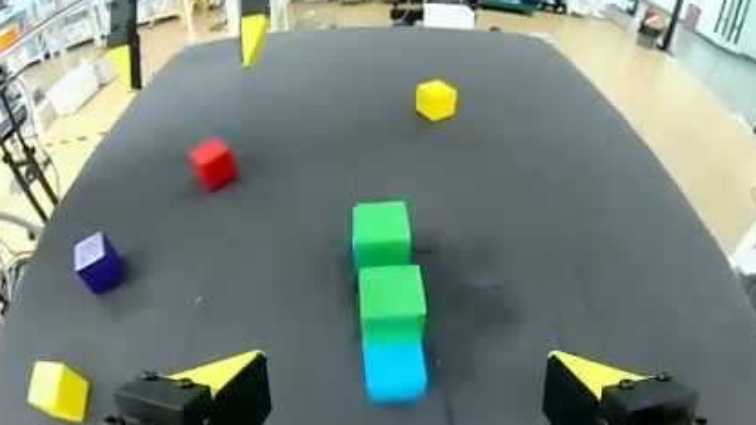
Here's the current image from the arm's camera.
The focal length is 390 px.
In image terms, the vertical direction the purple cube near [95, 258] must move to reach the yellow cube near [435, 95] is up.
Relative to the yellow cube near [435, 95], the green cube near [391, 289] in camera depth is closer.
the on-screen vertical direction for getting the red cube near [213, 162] to the green cube near [391, 289] is down
the depth move for the yellow cube near [435, 95] to reach the purple cube near [95, 258], relative to the camera, is closer
